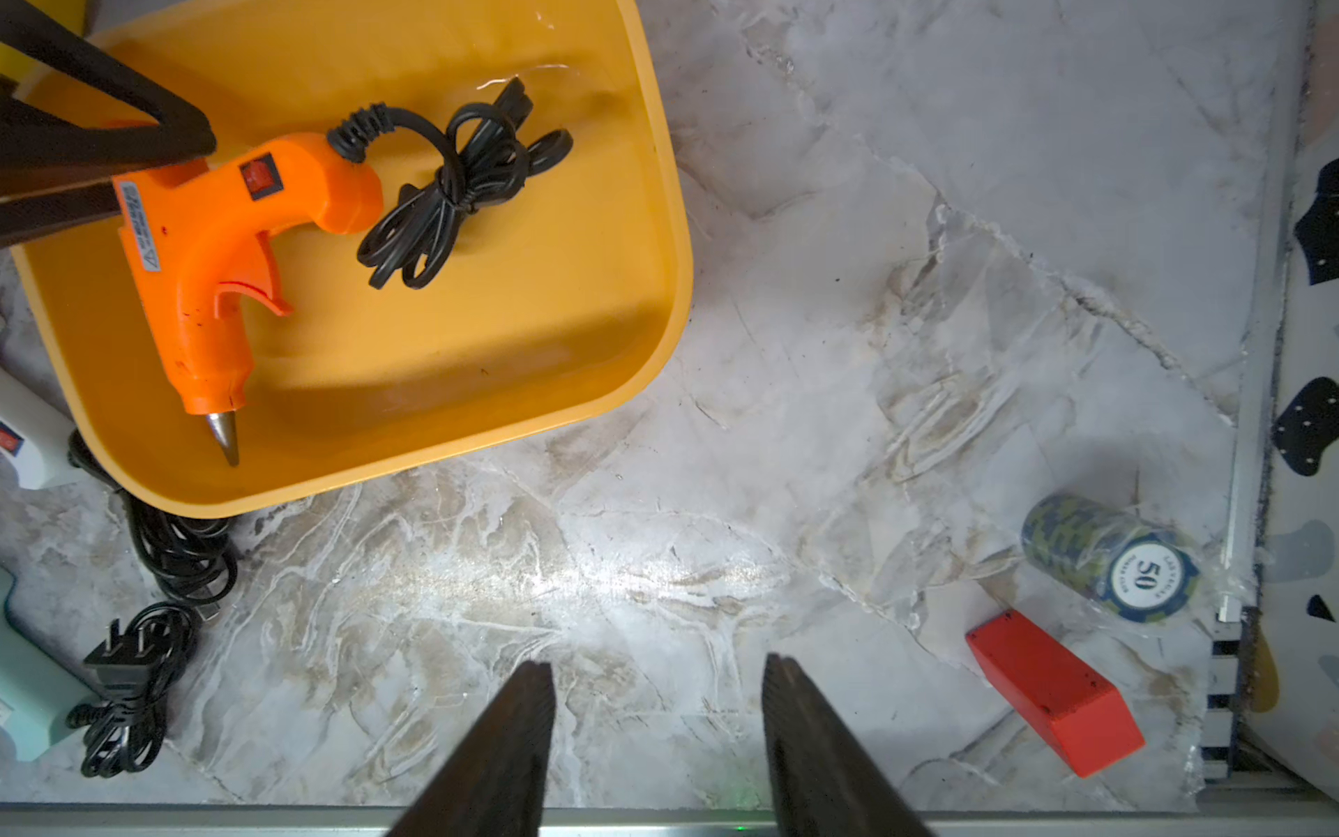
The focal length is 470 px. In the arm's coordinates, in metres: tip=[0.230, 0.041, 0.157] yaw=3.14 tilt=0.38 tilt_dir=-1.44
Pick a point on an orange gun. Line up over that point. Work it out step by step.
Orange gun: at (202, 219)
Where the gripper would land: (678, 496)
Gap right in the picture ≈ -0.176 m
Gap up in the picture ≈ 0.111 m
Picture right, in the arm's axes = (cos(yaw), sin(yaw)) = (cos(3.14), sin(3.14)) = (-1.000, 0.002)
Picture up, in the arm's axes = (-sin(yaw), cos(yaw)) = (-0.002, -1.000)
Move = gap right × picture right + gap up × picture up = -0.176 × (-1.000, 0.002) + 0.111 × (-0.002, -1.000) = (0.176, -0.111) m
Target = tip + move = (0.230, 0.041) + (0.176, -0.111) = (0.406, -0.070) m
Distance to move = √(0.176² + (-0.111)²) = 0.208 m
Lined up already (within 0.02 m)? 0.208 ≥ 0.02, so no
